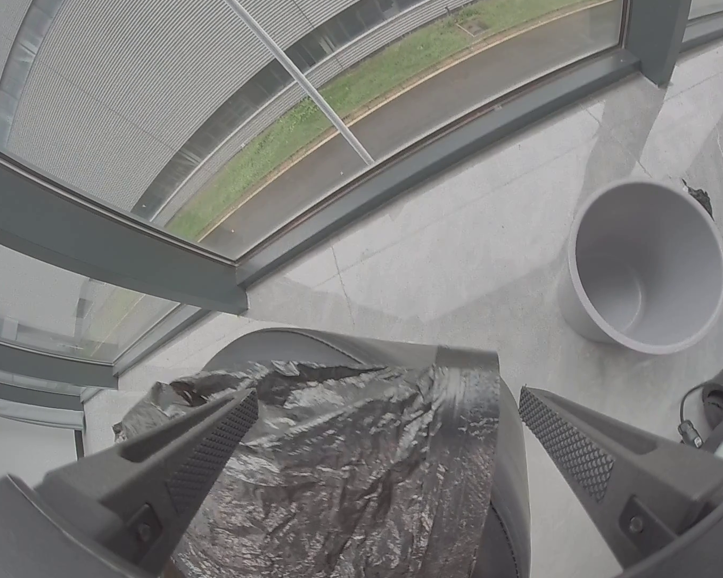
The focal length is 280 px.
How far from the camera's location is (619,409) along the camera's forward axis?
14.37 inches

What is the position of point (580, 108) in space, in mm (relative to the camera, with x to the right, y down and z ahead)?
(546, -440, 474)

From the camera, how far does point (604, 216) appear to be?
287 millimetres

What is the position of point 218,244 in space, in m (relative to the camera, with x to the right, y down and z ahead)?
(-0.415, -0.121, 0.747)

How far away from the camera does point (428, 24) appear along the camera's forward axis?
0.37m

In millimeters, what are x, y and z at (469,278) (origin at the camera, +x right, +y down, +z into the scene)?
(228, -20, 558)

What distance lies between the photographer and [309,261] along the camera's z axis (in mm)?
779

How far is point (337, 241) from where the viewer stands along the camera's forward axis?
0.75 metres

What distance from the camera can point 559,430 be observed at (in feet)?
0.22

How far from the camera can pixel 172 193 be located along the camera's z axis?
563 millimetres

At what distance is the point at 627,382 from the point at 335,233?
29.86 inches

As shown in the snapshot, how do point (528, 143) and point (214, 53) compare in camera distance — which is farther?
point (528, 143)

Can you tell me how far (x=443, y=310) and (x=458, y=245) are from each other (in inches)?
5.81

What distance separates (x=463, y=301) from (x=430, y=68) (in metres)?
0.50

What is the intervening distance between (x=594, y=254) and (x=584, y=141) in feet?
1.01

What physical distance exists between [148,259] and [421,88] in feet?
2.41

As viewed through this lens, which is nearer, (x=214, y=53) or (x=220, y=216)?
(x=214, y=53)

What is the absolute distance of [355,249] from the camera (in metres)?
0.71

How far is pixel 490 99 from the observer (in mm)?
543
